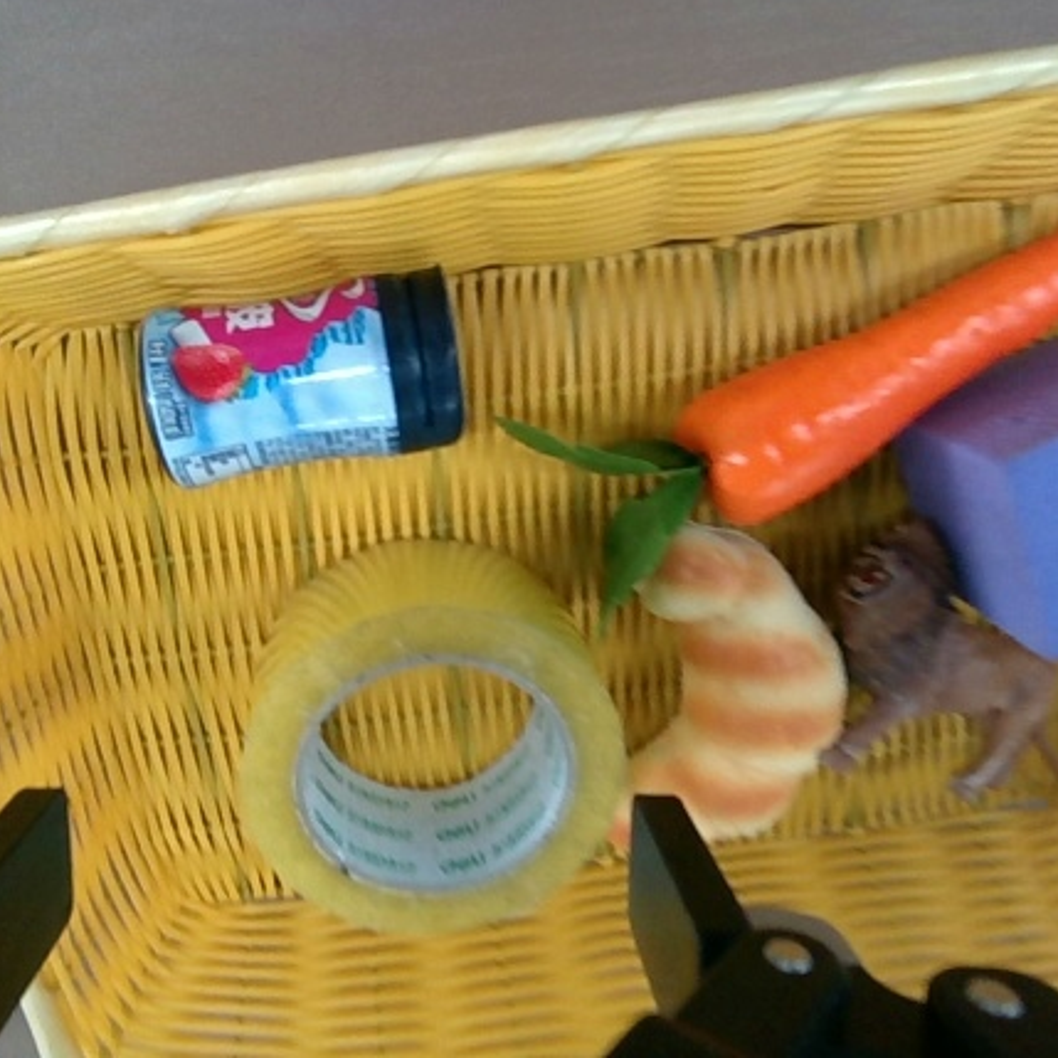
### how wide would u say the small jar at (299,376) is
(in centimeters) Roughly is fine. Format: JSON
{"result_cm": 4}

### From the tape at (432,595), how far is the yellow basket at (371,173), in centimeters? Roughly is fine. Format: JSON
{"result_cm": 12}

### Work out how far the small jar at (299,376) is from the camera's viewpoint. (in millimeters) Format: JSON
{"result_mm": 237}

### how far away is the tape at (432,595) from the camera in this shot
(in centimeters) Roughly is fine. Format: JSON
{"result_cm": 27}

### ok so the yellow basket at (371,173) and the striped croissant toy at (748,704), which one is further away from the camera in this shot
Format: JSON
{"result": "striped croissant toy"}

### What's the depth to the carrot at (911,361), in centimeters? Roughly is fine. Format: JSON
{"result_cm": 26}

